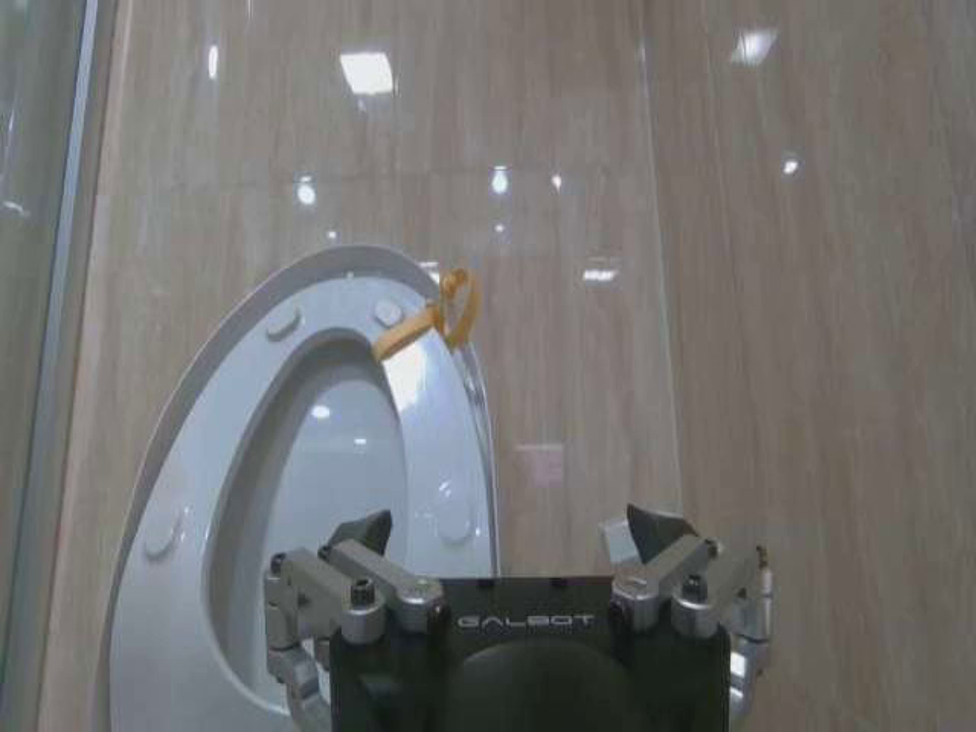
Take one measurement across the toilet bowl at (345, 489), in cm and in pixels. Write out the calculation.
Actual span ≈ 35.7 cm
Edge pixels: (151, 489), (493, 489)
Apparent span = 493 - 151 = 342 px
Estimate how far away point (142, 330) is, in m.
0.89
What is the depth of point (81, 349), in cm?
88.9
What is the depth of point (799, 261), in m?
0.49
